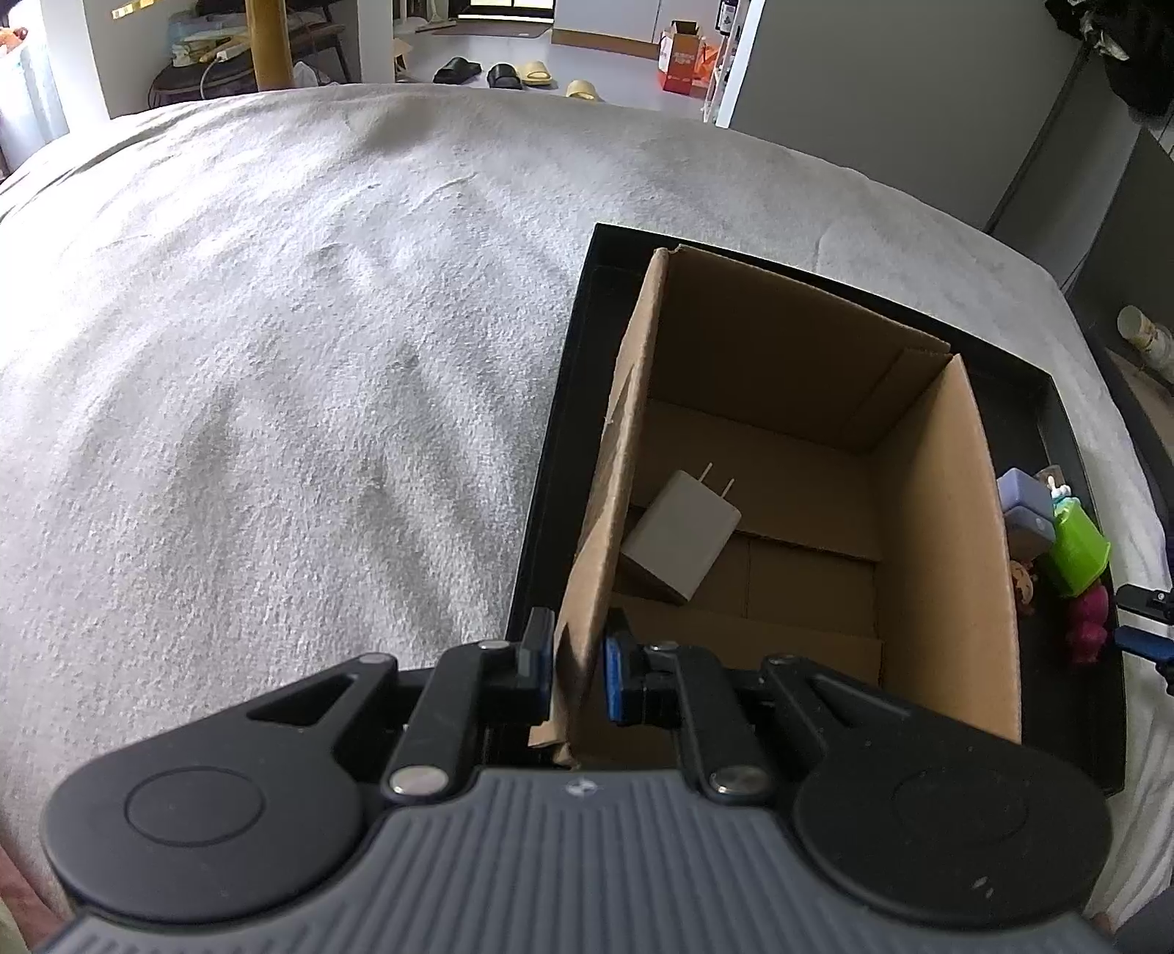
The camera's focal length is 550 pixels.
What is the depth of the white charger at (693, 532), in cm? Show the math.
Actual span ≈ 3.7 cm
Edge pixels: (652, 502), (720, 552)
Apparent span = sqrt((720 - 652)^2 + (552 - 502)^2) = 84 px
Depth = focal length * actual span / apparent span = 550 * 3.7 / 84 = 24.2 cm
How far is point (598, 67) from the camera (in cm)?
187.9
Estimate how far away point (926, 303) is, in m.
0.432
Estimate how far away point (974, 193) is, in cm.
121.2
